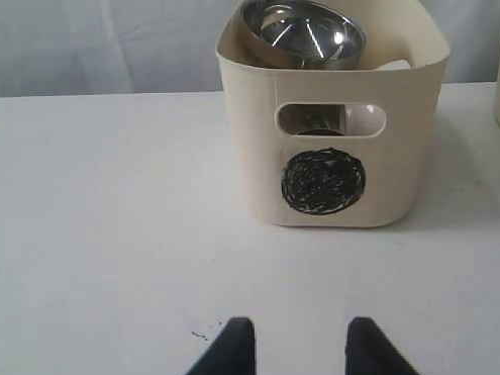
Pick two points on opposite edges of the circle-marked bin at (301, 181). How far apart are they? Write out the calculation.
Physical span ≈ 14.8 cm
Edge pixels: (228, 113), (433, 113)
Span in pixels = 433 - 228 = 205 px
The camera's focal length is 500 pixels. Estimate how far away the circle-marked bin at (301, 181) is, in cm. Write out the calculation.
Distance from the camera = focal length * physical span / span in pixels = 500 * 14.8 / 205 = 36.1 cm
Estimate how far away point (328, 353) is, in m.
0.316
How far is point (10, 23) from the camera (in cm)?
67.4
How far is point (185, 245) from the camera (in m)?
0.412
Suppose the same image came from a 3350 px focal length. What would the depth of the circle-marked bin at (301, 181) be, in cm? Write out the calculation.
Distance from the camera = focal length * physical span / span in pixels = 3350 * 14.8 / 205 = 241.9 cm
